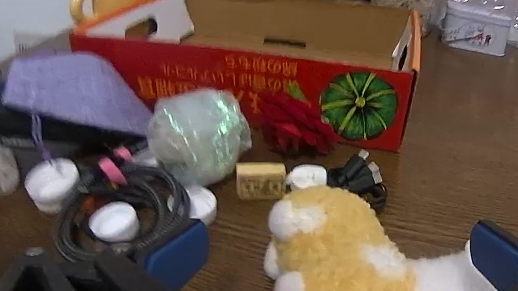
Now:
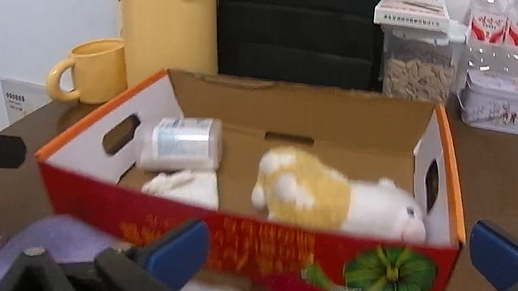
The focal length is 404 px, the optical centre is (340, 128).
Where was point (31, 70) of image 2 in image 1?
[45, 20]
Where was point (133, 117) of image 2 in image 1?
[151, 19]
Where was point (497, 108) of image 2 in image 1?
[472, 29]
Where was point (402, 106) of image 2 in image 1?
[382, 13]
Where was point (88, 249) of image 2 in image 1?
[111, 89]
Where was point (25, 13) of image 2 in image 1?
out of view
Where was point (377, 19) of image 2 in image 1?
out of view
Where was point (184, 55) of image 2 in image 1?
out of view
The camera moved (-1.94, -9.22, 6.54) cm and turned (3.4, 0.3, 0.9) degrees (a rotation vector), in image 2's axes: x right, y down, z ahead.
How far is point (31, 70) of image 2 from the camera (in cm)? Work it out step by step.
Same point in image 1: (45, 20)
Lens distortion: too large to triangulate
Depth ≈ 93.0 cm
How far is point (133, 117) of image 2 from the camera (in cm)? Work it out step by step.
Same point in image 1: (151, 19)
Lens distortion: too large to triangulate
Depth ≈ 39.3 cm
